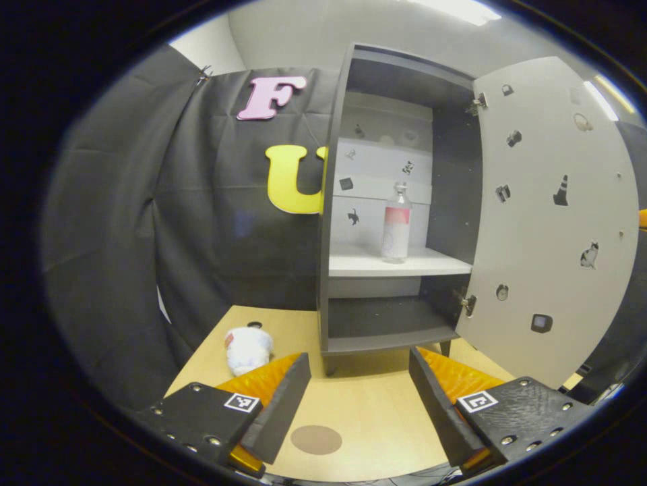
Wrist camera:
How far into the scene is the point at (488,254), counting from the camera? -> About 370 millimetres.
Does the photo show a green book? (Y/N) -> N.
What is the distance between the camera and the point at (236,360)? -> About 418 millimetres.
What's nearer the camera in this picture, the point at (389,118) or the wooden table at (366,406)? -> The wooden table at (366,406).
